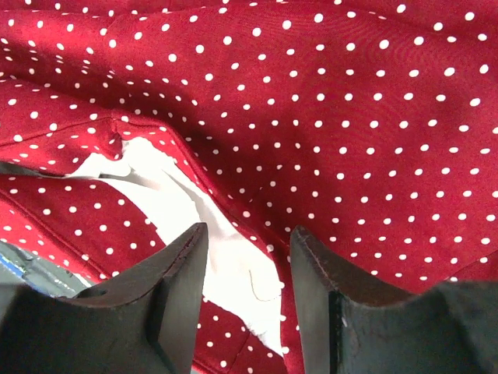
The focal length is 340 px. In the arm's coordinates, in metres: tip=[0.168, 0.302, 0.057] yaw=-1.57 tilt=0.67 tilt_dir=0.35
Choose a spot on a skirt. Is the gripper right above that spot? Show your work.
Skirt: pixel (394, 117)
Where the gripper would land: (262, 211)
Gap right in the image ≈ 0.061 m
Gap up in the image ≈ 0.049 m
Image right, in the arm's axes = (cos(yaw), sin(yaw)) = (cos(-1.57), sin(-1.57)) = (0.001, -1.000)
Image up, in the arm's axes = (-sin(yaw), cos(yaw)) = (1.000, 0.001)
Move = gap right × image right + gap up × image up = 0.061 × (0.001, -1.000) + 0.049 × (1.000, 0.001) = (0.049, -0.061) m
Goal = tip + move = (0.168, 0.302) + (0.049, -0.061) = (0.217, 0.241) m
Length of the move = √(0.049² + (-0.061)²) = 0.078 m
Lined up (within 0.02 m)? 0.078 ≥ 0.02, so no
